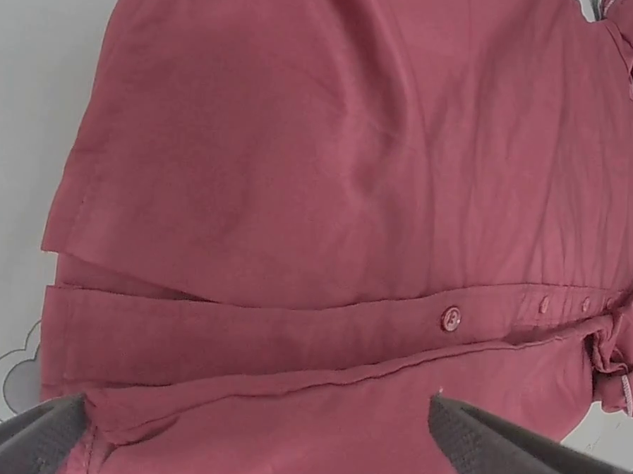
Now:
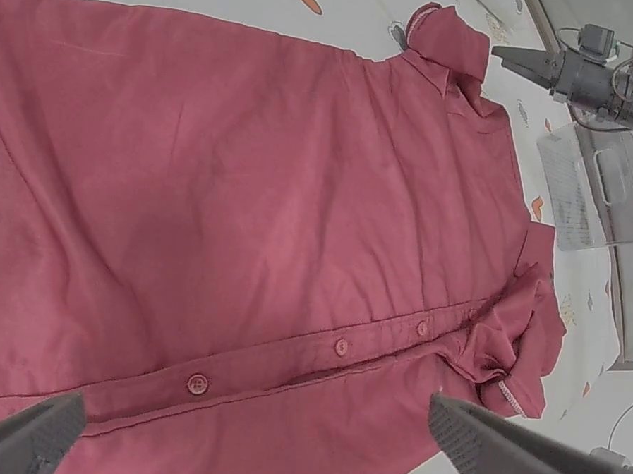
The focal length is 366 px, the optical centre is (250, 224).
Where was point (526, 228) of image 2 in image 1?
out of view
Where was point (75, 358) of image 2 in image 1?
[361, 262]
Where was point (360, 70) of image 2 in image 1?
[580, 24]
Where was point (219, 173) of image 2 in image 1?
[496, 78]
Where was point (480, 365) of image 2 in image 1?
[609, 355]
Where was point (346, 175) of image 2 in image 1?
[568, 125]
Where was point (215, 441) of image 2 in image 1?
[467, 389]
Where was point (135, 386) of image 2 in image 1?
[409, 310]
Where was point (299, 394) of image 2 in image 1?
[525, 347]
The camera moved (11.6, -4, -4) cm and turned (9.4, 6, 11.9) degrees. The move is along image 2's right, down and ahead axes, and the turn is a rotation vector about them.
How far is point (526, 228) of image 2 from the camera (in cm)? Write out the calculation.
Same point in image 1: out of view, so can't triangulate
Depth ≈ 41.8 cm
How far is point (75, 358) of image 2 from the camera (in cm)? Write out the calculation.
Same point in image 1: (361, 262)
Lens distortion: too large to triangulate
Depth ≈ 16.4 cm
